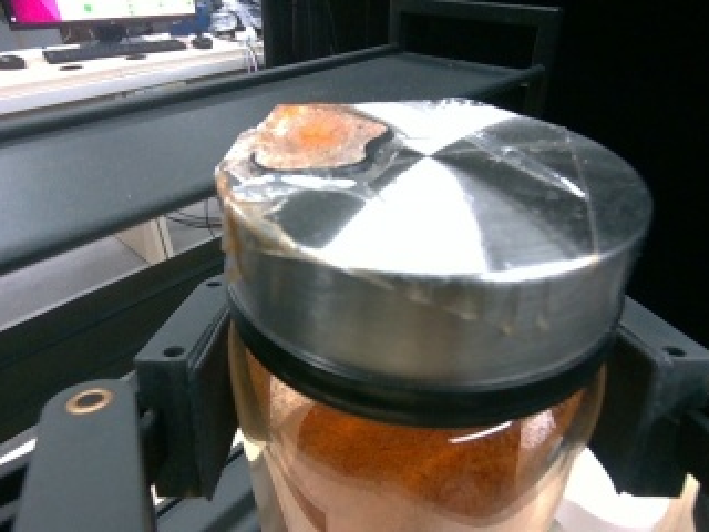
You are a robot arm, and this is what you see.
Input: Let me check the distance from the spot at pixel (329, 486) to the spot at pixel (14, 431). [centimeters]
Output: approximately 26.7 centimeters
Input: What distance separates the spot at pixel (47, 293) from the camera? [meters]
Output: approximately 1.698 meters
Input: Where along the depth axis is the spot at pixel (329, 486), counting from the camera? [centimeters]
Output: approximately 6.8 centimeters
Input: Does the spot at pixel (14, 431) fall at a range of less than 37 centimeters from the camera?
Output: yes
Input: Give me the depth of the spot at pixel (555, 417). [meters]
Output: approximately 0.064 meters
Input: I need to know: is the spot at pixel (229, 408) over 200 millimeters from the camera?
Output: no
